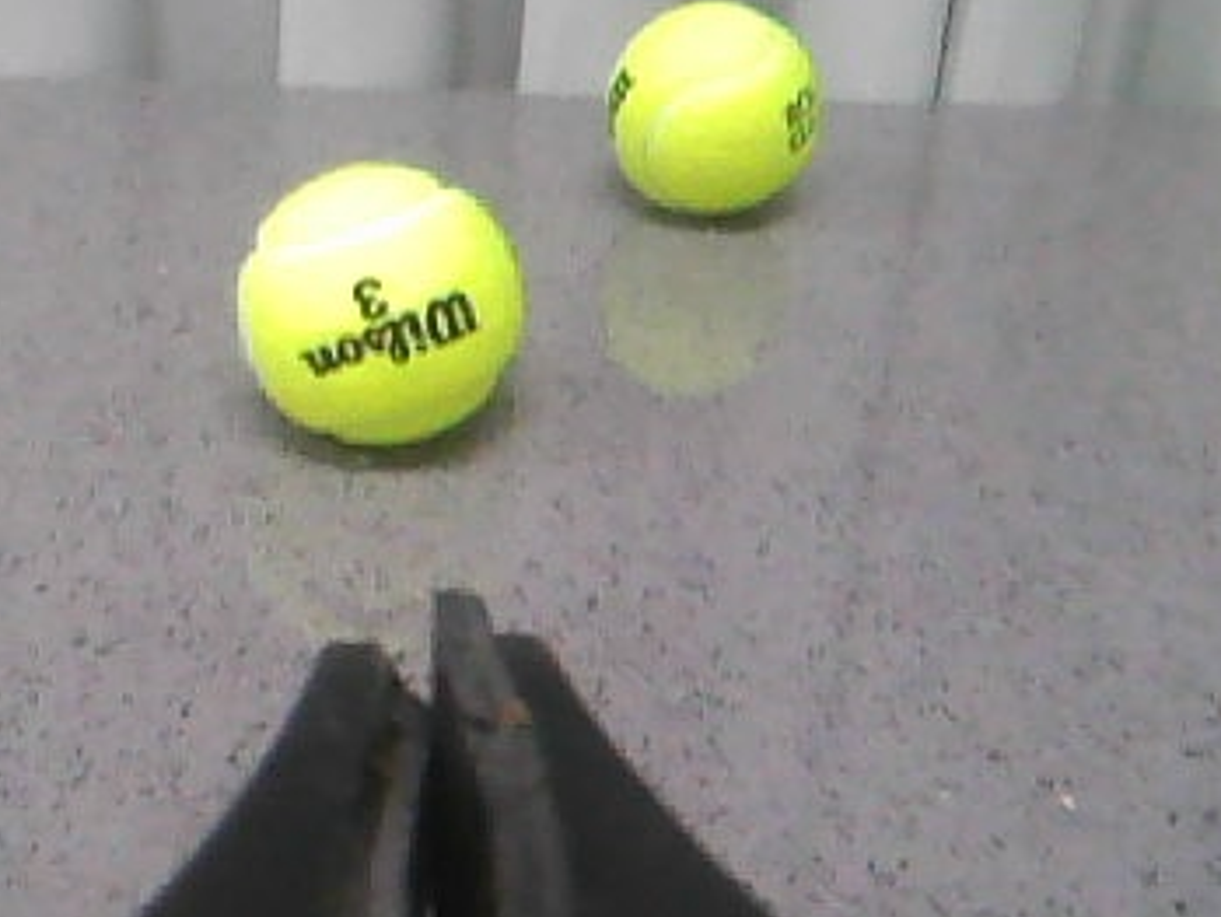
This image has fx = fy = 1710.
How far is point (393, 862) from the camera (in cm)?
9.6
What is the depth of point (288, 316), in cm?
40.6
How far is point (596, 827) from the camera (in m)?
0.092
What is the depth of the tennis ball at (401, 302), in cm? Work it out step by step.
True size ≈ 6.9 cm
Edges: (239, 302), (523, 302)
Apparent size = 523 - 239 = 284 px
Depth = focal length · true size / apparent size = 1710 · 6.9 / 284 = 41.5 cm
